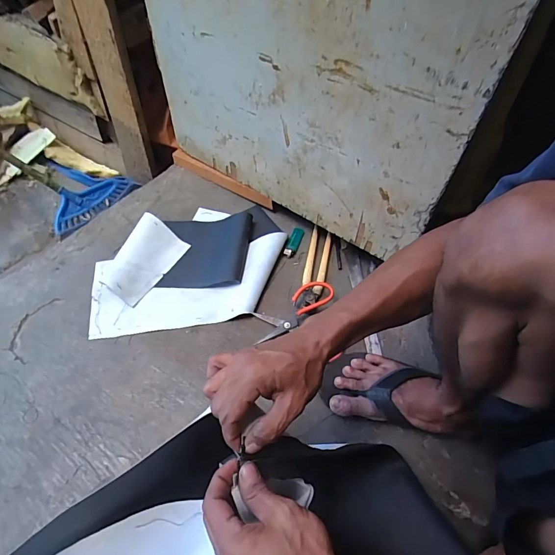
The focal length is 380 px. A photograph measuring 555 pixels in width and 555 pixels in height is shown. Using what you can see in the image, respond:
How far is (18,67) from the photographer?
0.96m

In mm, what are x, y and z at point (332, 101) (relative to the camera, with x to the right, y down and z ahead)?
(84, -267, 572)

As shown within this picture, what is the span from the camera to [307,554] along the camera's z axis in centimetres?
28.1

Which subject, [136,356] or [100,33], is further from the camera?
[100,33]

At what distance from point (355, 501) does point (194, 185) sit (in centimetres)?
71.6

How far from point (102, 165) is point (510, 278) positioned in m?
1.08

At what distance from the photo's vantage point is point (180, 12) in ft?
2.06

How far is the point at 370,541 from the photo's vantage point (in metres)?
0.44

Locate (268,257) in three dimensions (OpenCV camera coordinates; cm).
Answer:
(-1.7, -4.0, 76.5)

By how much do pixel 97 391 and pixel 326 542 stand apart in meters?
0.46

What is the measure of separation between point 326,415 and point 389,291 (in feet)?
0.94

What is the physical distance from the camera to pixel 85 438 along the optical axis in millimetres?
567

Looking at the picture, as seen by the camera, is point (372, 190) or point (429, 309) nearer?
point (429, 309)

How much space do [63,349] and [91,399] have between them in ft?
0.34

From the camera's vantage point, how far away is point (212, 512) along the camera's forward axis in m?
0.31

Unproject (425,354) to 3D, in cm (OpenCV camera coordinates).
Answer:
(26.6, 13.8, 67.5)

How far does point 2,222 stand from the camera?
3.163 feet

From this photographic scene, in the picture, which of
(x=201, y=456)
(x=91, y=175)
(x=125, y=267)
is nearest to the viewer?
(x=201, y=456)

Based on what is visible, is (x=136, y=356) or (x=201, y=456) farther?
(x=136, y=356)

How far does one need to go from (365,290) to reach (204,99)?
1.771 ft

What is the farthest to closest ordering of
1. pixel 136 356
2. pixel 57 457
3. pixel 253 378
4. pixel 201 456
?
pixel 136 356, pixel 57 457, pixel 201 456, pixel 253 378

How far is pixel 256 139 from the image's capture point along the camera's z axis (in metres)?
0.72

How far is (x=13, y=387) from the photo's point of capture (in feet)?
1.98
